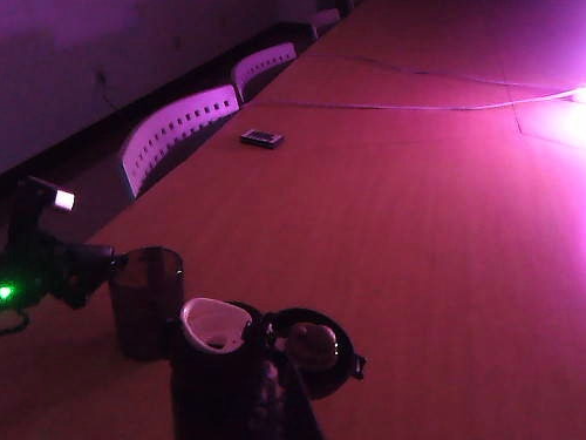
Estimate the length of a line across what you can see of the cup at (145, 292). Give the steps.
Actual size ≈ 12.3 cm
Endpoints: (144, 248), (149, 360)
Size in pixels = √((149 − 144)² + (360 − 248)²) = 112 px
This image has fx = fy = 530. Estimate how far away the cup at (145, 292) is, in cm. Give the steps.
Distance = focal length × actual size / size in pixels = 530 × 12.3 / 112 = 58.2 cm
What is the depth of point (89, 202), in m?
2.477
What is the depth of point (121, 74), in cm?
331.0
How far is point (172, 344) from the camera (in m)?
0.341
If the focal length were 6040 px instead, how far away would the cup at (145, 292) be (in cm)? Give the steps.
Distance = focal length × actual size / size in pixels = 6040 × 12.3 / 112 = 663.3 cm
